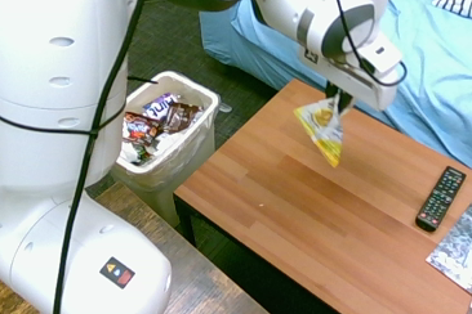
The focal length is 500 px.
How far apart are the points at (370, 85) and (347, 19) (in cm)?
18.8
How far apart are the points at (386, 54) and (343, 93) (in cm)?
13.0
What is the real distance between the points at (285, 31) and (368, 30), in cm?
12.3
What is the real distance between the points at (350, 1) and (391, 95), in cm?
21.5
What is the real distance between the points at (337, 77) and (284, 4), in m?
0.220
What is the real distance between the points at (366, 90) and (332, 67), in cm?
8.0
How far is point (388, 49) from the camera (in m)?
0.833
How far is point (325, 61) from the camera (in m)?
0.912
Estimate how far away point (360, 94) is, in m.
0.885
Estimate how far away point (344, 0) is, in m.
0.716
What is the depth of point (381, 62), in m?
0.814
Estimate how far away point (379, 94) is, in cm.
84.2
